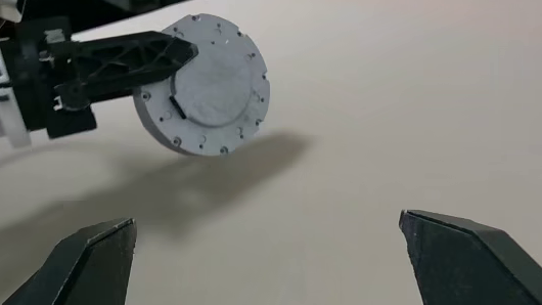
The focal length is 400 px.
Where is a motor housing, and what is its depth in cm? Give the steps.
Pixel: (207, 83)
Opposite edges: (176, 151), (238, 26)
Span in the image = √((238 - 176)² + (151 - 26)²) = 140 px
True span ≈ 9.5 cm
Distance from the camera = focal length × true span / span in the image = 400 × 9.5 / 140 = 27.1 cm
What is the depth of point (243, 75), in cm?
26.7
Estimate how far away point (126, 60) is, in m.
0.22
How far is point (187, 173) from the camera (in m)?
0.30
